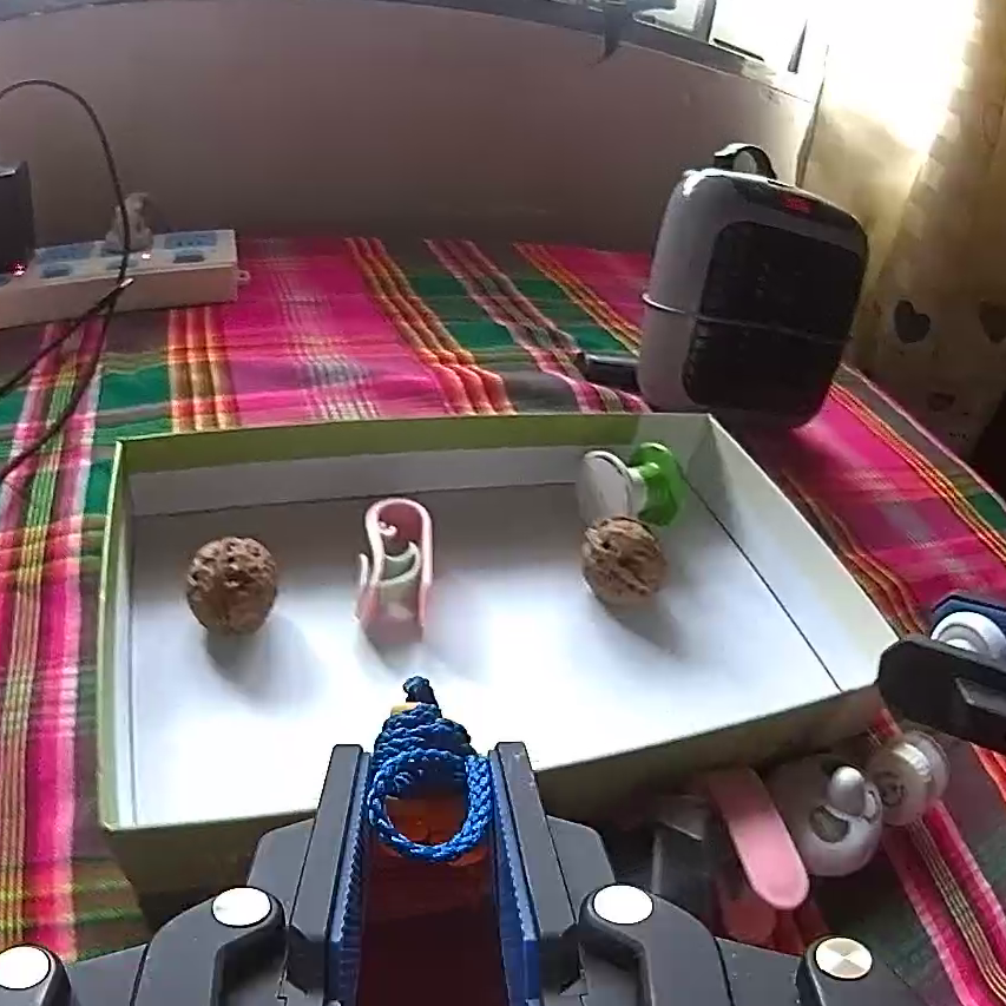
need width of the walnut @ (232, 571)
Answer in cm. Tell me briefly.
Roughly 2.8 centimeters.
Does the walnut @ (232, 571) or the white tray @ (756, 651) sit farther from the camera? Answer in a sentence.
I'd go with the white tray.
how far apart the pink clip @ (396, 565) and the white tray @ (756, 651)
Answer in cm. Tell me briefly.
Best guess: 13.2 centimeters.
